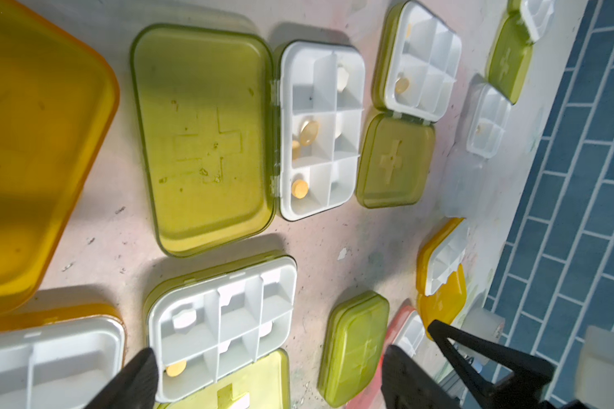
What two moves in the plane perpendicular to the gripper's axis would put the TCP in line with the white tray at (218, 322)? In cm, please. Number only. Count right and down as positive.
[-3, 5]

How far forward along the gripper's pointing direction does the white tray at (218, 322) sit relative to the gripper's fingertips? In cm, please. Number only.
5

